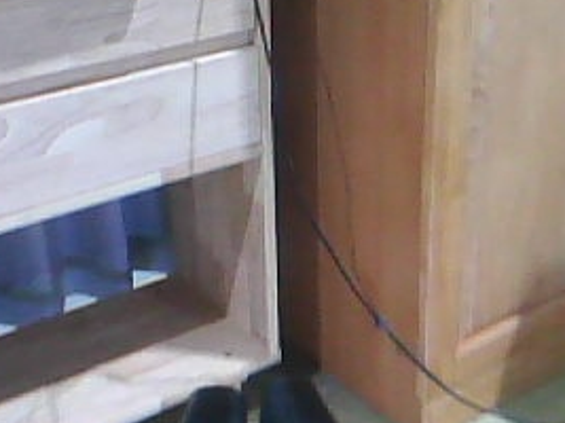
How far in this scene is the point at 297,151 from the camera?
1.569 m

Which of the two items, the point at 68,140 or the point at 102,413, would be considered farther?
the point at 102,413

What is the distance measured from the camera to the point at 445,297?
1.459 meters

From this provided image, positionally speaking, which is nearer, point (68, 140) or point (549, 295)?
point (68, 140)

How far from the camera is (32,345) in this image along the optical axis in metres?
1.597

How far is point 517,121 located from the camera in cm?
141.5

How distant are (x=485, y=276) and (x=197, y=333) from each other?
1.463 ft

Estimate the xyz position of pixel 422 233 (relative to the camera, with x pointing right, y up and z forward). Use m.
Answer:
(0.186, -0.030, 1.399)

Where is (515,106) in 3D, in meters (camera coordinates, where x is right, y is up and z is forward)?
(0.309, 0.139, 1.401)

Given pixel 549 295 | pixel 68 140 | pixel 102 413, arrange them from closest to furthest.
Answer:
pixel 68 140, pixel 102 413, pixel 549 295

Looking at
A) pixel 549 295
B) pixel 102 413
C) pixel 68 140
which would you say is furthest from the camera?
pixel 549 295

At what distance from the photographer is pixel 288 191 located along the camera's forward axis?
1.625 m

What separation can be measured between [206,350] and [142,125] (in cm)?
44.3

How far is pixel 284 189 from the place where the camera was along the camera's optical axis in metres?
1.629

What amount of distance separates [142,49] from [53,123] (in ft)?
0.456

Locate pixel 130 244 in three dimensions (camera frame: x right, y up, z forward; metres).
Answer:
(-0.268, -0.058, 1.835)

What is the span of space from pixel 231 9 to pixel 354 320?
545 mm

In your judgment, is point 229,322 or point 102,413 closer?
point 102,413

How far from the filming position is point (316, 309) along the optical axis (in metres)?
1.664

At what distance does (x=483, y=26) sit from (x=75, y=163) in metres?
0.529

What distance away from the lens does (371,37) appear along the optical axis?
1352 mm

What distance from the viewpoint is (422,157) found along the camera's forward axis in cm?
135.0

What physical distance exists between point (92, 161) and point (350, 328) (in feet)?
1.798
